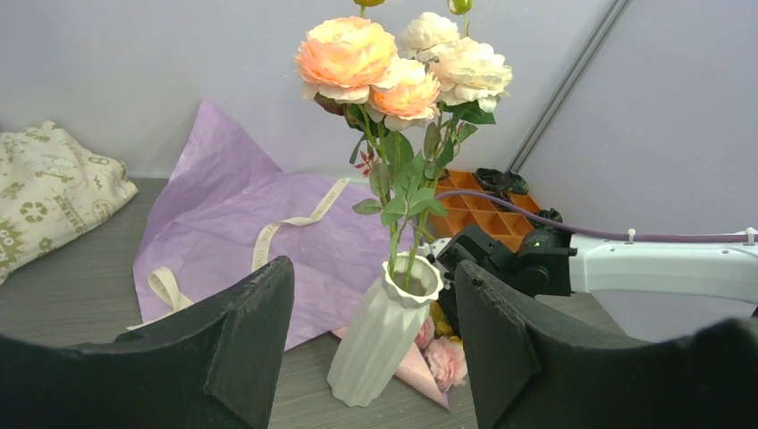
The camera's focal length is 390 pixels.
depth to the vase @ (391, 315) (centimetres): 41.6
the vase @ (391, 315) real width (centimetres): 7.3
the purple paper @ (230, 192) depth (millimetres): 762
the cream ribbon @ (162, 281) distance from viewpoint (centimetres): 55.4
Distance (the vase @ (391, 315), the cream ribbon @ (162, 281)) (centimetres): 35.4
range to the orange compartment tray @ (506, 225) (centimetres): 93.4
